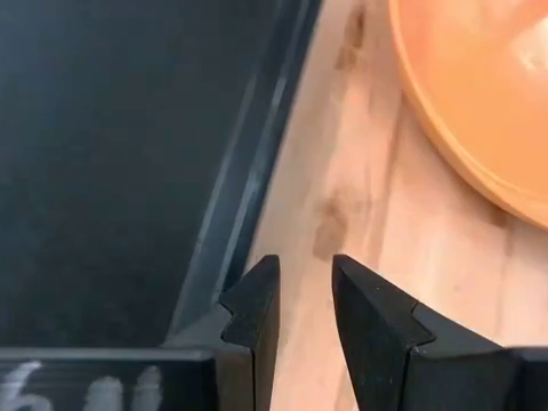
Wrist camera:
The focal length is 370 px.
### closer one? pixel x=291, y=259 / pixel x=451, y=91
Pixel x=291, y=259.

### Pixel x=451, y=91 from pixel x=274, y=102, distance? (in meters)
0.127 metres.

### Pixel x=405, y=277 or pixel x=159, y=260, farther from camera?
Pixel x=405, y=277.

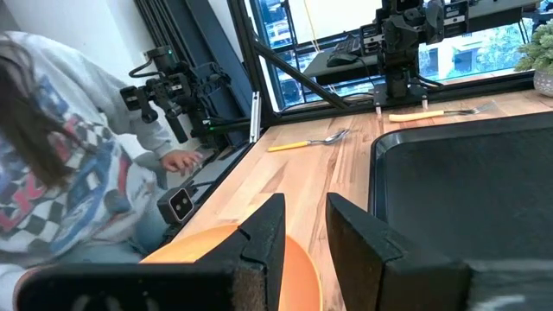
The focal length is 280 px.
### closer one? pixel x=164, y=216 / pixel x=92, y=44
Pixel x=164, y=216.

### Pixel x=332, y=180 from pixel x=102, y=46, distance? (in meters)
2.887 metres.

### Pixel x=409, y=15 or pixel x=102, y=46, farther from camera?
Pixel x=102, y=46.

